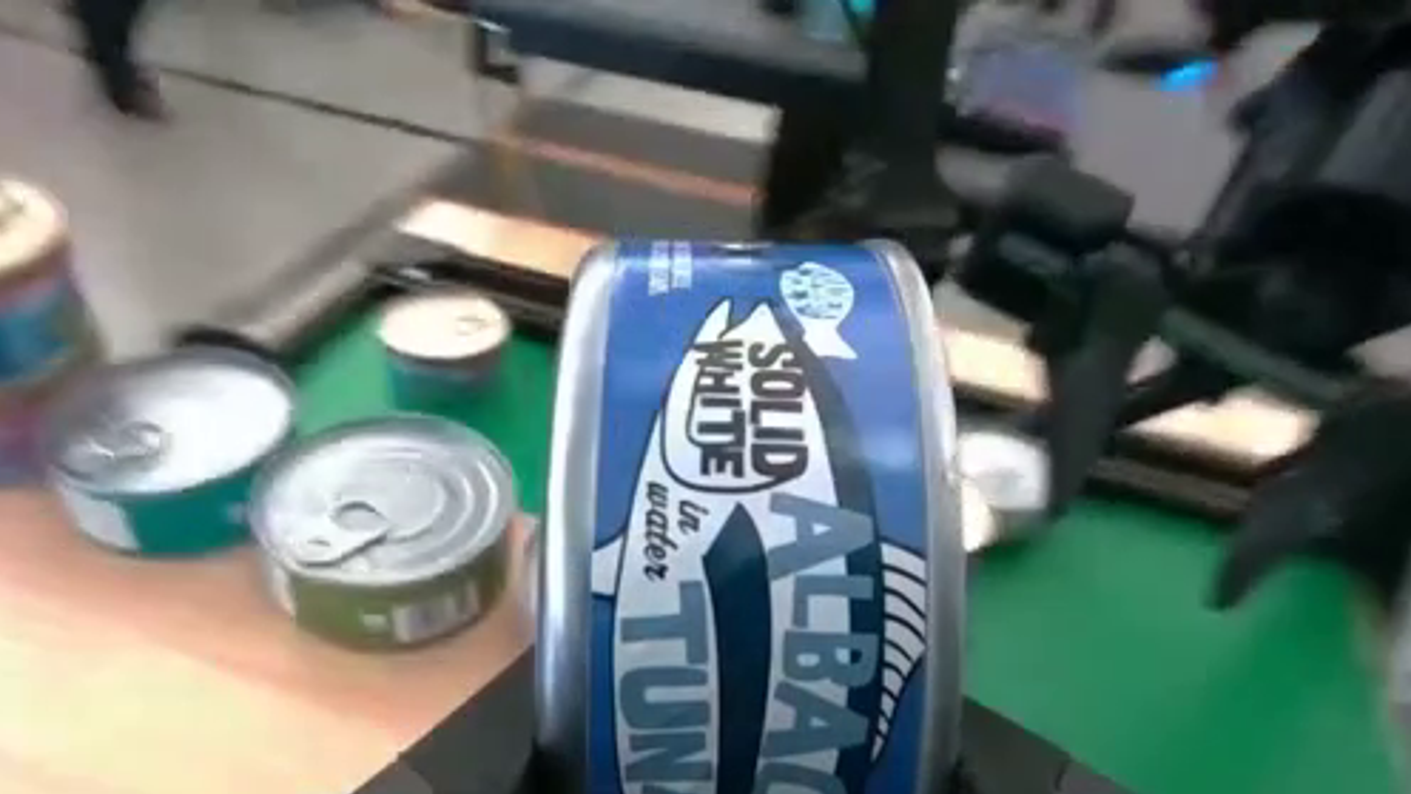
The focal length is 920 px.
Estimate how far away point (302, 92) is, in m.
3.217
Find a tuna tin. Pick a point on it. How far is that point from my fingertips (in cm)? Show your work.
Where the fingertips would meet: at (708, 682), depth ≈ 11.0 cm
Tuna tin: at (743, 581), depth ≈ 7.1 cm
Forward = object depth − fingertip depth = 7.1 − 11.0 = -3.9 cm
Right of the fingertips ≈ -0.1 cm
Down from the fingertips ≈ -1.4 cm
Total distance = √(forward² + right² + down²) = √((-3.9)² + (-0.1)² + (-1.4)²) = 4.1 cm
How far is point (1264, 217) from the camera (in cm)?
28.0
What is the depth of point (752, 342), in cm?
7.8
